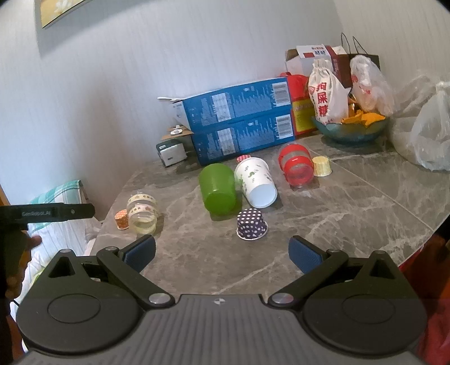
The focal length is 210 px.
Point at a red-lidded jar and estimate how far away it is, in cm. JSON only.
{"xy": [294, 157], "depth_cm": 38.2}
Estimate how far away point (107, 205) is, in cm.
88.4
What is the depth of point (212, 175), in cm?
39.0
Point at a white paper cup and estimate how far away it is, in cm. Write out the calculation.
Position in the image: (252, 175)
Endpoints: (241, 188), (271, 177)
Apparent span = sqrt((271 - 241)^2 + (188 - 177)^2) = 32 px
Real span: about 5.5 cm
Depth = focal length * real span / apparent span = 210 * 5.5 / 32 = 36.1 cm
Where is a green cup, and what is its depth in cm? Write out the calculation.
Position in the image: (216, 179)
Endpoints: (214, 163), (221, 215)
Apparent span = sqrt((221 - 214)^2 + (215 - 163)^2) = 52 px
Real span: about 10.1 cm
Depth = focal length * real span / apparent span = 210 * 10.1 / 52 = 40.8 cm
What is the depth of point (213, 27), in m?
0.652
